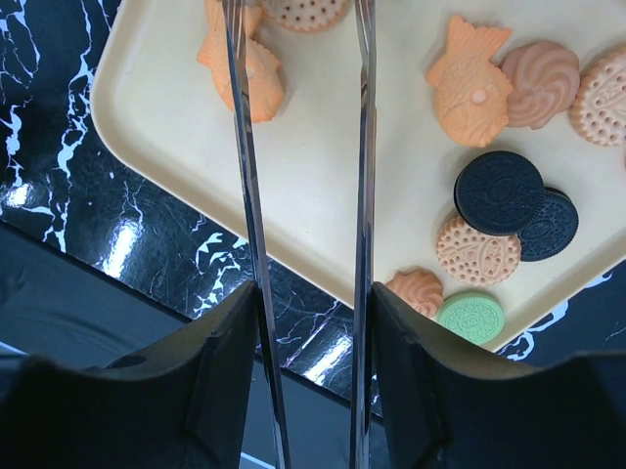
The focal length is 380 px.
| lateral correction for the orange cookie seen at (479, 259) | 0.10 m to the right |
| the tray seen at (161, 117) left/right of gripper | left |
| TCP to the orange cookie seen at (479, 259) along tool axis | 0.06 m |
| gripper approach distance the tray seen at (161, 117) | 0.12 m |
